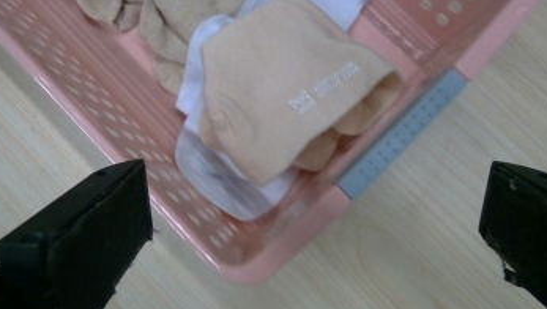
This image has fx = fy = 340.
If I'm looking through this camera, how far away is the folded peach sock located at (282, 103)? 19.9 cm
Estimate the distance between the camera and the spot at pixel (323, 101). 19.7 cm
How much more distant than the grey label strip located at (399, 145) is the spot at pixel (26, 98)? 9.2 cm
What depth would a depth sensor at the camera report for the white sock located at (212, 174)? 22.6 cm
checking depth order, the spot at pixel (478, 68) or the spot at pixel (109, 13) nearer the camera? The spot at pixel (478, 68)
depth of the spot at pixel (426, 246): 23.0 cm
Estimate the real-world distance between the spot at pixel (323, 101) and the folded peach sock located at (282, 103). 2.4 cm
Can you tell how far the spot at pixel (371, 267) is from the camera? 22.9 cm
